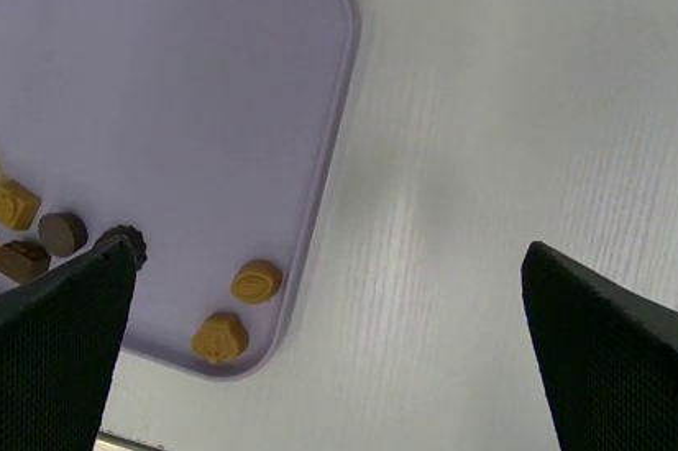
Determine if the end effector, advanced 300 mm along its pointing direction, would still be short of the lilac tray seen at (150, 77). Write 1 for yes and 0 for no.
0

left or right of the jaws: the lilac tray
Left

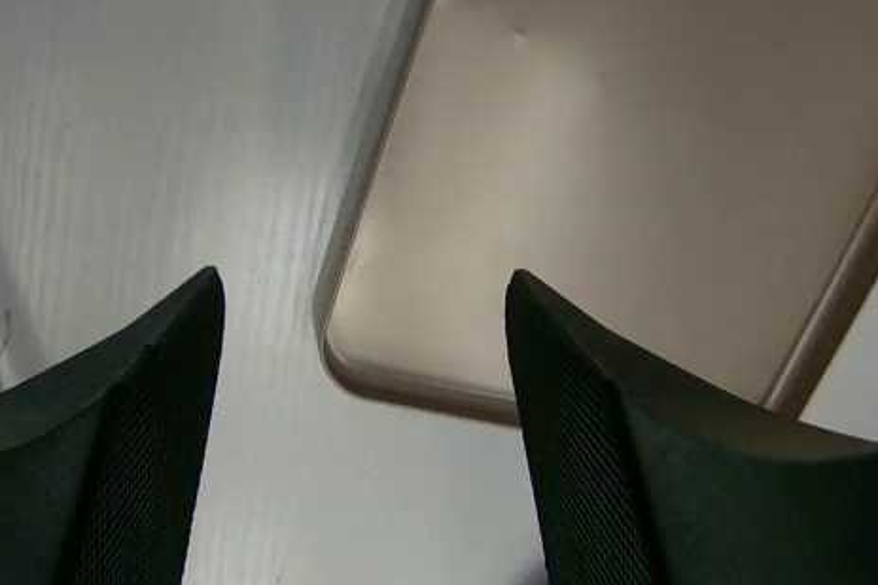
Determine if the end effector, advanced 40 mm along its pointing direction, would still be short of the tray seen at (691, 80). Write 1 for yes and 0 for no.
1

left or right of the jaws: the tray
Right

